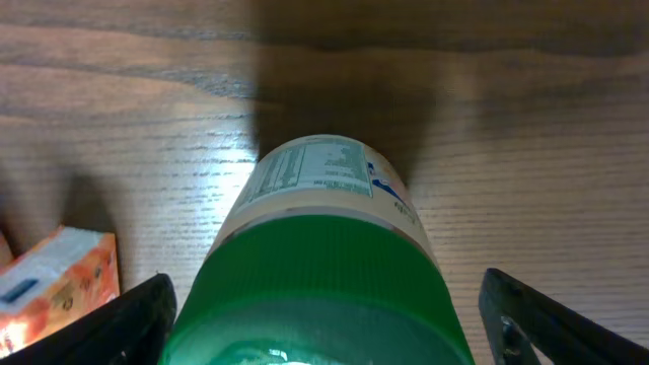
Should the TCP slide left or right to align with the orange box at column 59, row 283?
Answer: left
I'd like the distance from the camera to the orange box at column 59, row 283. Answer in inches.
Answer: 4.8 inches
